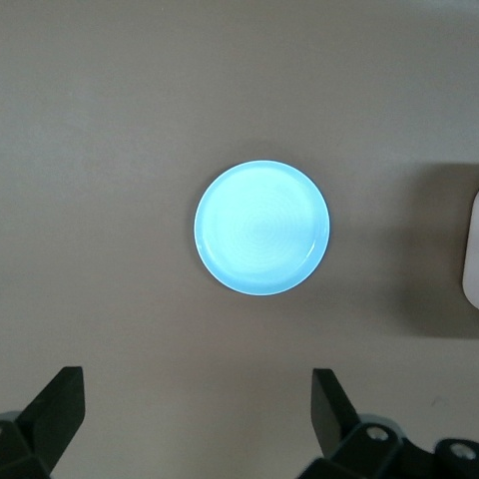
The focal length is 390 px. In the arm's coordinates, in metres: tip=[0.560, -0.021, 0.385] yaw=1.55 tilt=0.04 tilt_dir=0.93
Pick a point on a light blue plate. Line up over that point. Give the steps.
Light blue plate: pixel (261, 222)
Spot straight below the gripper: (206, 259)
Offset right in the image ≈ 0.078 m
Offset up in the image ≈ 0.050 m
Image right, in the arm's axes = (cos(yaw), sin(yaw)) = (cos(1.55), sin(1.55)) = (0.021, 1.000)
Image up, in the arm's axes = (-sin(yaw), cos(yaw)) = (-1.000, 0.021)
Move = offset right · image right + offset up · image up = 0.078 · (0.021, 1.000) + 0.050 · (-1.000, 0.021) = (-0.048, 0.079) m
Goal = tip + move = (0.560, -0.021) + (-0.048, 0.079) = (0.512, 0.058) m
Length of the move = √((-0.048)² + 0.079²) = 0.092 m
Lined up before moving (within 0.02 m)? 0.092 ≥ 0.02, so no
